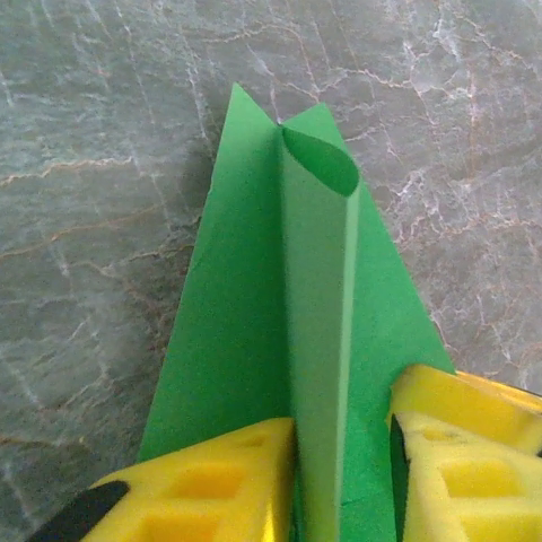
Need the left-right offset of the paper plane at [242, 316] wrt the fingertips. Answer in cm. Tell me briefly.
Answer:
2.2cm to the left, roughly.
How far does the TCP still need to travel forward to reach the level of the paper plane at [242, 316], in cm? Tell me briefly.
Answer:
About 1.4cm.
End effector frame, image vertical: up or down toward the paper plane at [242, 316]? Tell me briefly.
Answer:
Up in the wrist-cam view.
